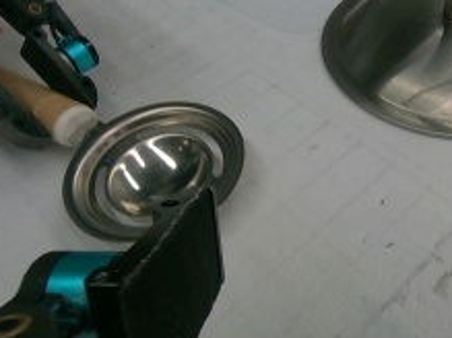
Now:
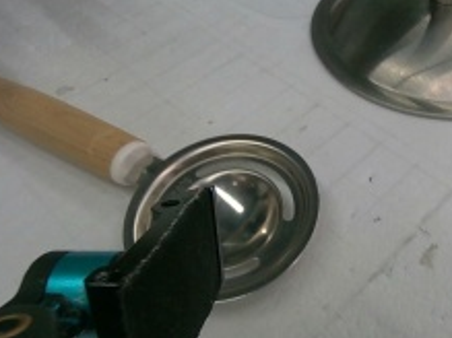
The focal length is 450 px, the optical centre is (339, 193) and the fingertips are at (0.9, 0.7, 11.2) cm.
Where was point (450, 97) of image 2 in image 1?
out of view
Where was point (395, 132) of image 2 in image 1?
[407, 153]
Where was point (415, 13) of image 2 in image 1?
[427, 28]
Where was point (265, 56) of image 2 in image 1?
[274, 71]
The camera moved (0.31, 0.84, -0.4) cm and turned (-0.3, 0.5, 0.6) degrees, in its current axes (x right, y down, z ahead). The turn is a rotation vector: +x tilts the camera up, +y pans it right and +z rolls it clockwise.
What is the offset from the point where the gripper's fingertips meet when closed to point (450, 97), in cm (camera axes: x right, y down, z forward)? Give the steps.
Same point in image 1: out of view, so can't triangulate
Estimated depth: about 21.3 cm
Right of the camera = (x - centre x) * depth / focal length = (450 - 339) * 21.3 / 450 = 5.3 cm
Down from the camera = (y - centre y) * depth / focal length = (97 - 193) * 21.3 / 450 = -4.5 cm
Offset = (right, down, depth) - fingertips = (5.3, -4.5, 21.3) - (0.9, 0.7, 11.2) = (4.4, -5.2, 10.1) cm
Between the fingers? no
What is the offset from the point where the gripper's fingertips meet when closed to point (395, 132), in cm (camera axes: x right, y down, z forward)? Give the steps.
Same point in image 1: (407, 153)
Lens distortion: small
Without the rotation = (407, 153) rotated by (0.3, -0.5, -0.6) degrees = (403, 150)
Shift in y = 150 - 132 = 18 px
Pixels from centre = 150 - 193 = -43 px
Depth = (focal length * move down - pixels from centre * move ahead) / shift = (450 * 0.84 - (-43) * (-0.4)) / 18 = (378 - 17.2) / 18 = 360.8 / 18 = 20.0 cm
Right of the camera = (x - centre x) * depth / focal length = (395 - 339) * 20.0 / 450 = 2.5 cm
Down from the camera = (y - centre y) * depth / focal length = (132 - 193) * 20.0 / 450 = -2.7 cm
Offset = (right, down, depth) - fingertips = (2.5, -2.7, 20.0) - (0.9, 0.7, 11.2) = (1.6, -3.4, 8.8) cm
Between the fingers? no
